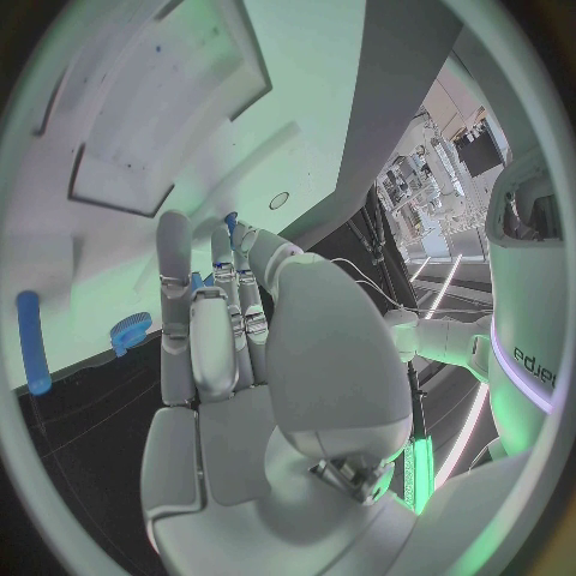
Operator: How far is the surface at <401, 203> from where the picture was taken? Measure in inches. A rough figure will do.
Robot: 104 in.
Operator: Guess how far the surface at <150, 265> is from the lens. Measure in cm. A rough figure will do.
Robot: 11 cm.
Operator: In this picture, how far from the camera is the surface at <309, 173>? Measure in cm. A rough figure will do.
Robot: 15 cm.
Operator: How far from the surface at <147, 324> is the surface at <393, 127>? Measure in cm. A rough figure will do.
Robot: 39 cm.
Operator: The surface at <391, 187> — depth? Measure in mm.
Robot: 2646 mm.
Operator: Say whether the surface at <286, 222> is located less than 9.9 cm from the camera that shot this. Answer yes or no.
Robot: No.
